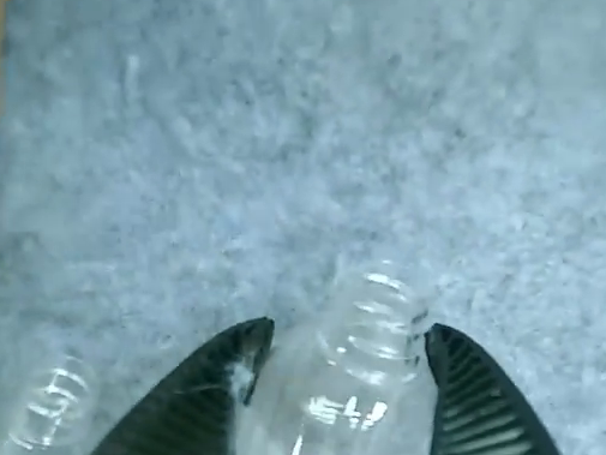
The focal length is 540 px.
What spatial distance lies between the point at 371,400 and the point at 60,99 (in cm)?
10.8

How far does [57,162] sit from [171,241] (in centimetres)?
3.3

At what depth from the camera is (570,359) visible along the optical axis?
151 mm

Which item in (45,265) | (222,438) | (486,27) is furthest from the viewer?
(45,265)

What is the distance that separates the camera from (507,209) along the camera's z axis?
13.9 centimetres

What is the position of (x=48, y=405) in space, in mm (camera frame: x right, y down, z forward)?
(-72, 51, 160)

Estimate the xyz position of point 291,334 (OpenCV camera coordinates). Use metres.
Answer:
(-0.003, 0.029, 0.147)

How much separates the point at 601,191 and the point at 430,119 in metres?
0.050

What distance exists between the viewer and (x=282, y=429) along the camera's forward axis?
0.146 metres

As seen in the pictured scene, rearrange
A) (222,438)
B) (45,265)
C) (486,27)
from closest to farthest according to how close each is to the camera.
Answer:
(222,438) < (486,27) < (45,265)

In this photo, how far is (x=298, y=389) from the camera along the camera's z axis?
0.474 feet

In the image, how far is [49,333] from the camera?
6.06 inches

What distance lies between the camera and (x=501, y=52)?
128 millimetres

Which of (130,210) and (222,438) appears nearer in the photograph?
(222,438)

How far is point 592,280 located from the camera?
5.65 inches

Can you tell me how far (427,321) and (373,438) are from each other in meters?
0.034

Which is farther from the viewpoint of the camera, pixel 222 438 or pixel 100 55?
pixel 100 55

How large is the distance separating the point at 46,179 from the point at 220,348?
0.068 metres

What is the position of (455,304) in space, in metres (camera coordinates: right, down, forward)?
(0.042, 0.021, 0.147)

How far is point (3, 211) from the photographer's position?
14.5 cm

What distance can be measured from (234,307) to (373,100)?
0.219 ft

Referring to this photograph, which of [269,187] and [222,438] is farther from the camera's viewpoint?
[269,187]

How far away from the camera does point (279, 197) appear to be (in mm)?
140
